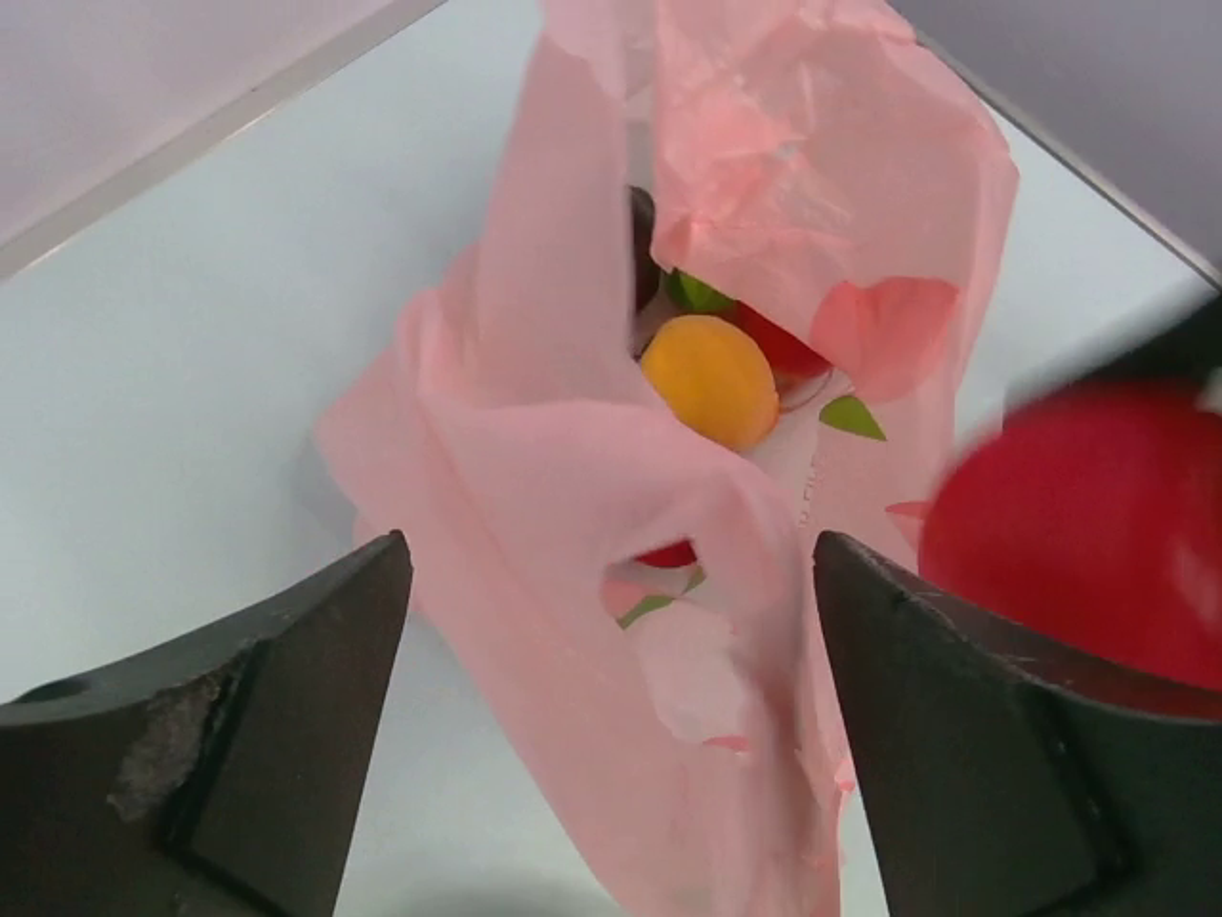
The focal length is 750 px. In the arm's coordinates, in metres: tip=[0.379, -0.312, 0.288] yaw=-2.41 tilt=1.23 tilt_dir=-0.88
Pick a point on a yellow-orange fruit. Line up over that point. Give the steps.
Yellow-orange fruit: pixel (709, 377)
Going straight down, the gripper lands at: (544, 655)
Offset right in the image ≈ 0.078 m
Offset up in the image ≈ 0.133 m
Image right, in the arm's axes = (cos(yaw), sin(yaw)) = (cos(-2.41), sin(-2.41)) = (-0.744, -0.668)
Image up, in the arm's axes = (-sin(yaw), cos(yaw)) = (0.668, -0.744)
Move = offset right * image right + offset up * image up = 0.078 * (-0.744, -0.668) + 0.133 * (0.668, -0.744) = (0.031, -0.151) m
New position = tip + move = (0.379, -0.312) + (0.031, -0.151) = (0.410, -0.463) m
Length of the move = sqrt(0.031^2 + (-0.151)^2) = 0.154 m
Lined up already (within 0.02 m)? 0.154 >= 0.02, so no
